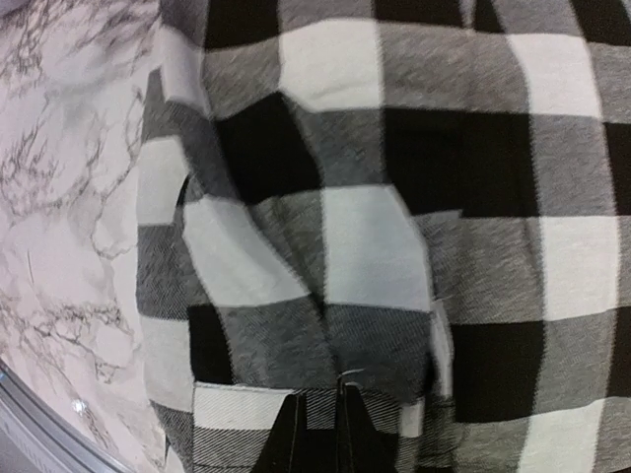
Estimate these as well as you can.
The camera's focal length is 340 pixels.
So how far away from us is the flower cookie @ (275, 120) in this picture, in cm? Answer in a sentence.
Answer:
I can't answer that: there isn't a flower cookie in the photo.
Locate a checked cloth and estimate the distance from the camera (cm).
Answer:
(375, 256), 11.1cm
